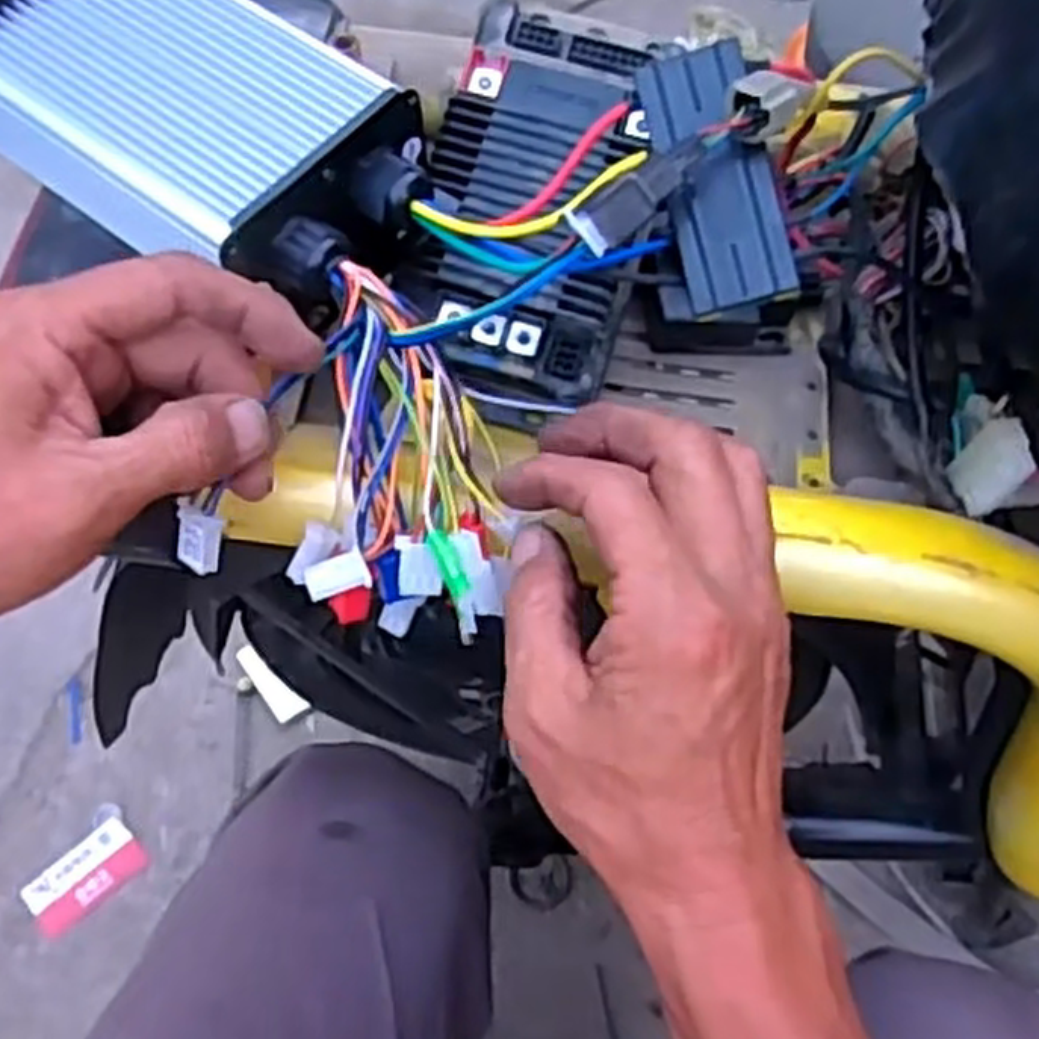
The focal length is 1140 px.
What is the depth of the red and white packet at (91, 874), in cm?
90.7
